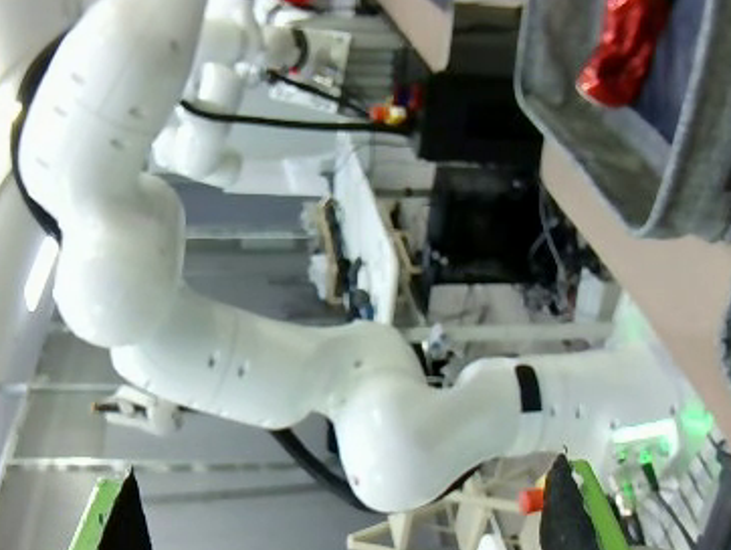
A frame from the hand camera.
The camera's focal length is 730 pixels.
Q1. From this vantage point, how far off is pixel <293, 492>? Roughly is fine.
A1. Approximately 143 in

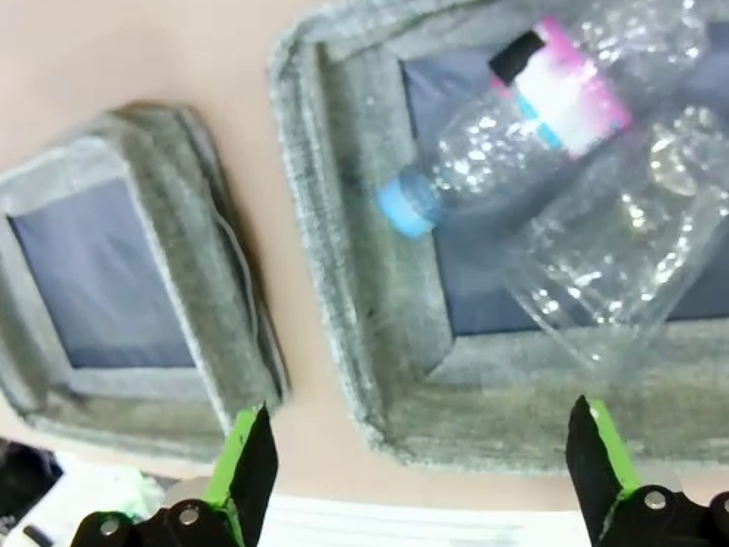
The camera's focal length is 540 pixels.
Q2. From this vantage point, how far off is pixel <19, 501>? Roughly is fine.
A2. Approximately 87 in

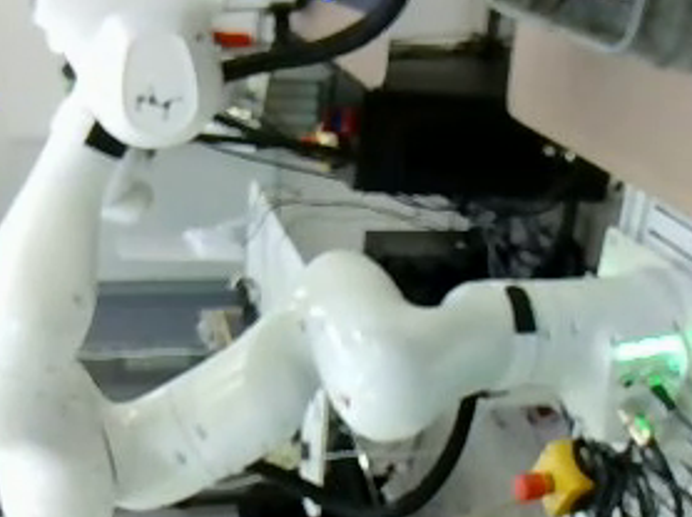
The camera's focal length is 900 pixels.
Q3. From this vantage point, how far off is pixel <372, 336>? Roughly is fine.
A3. Approximately 33 in

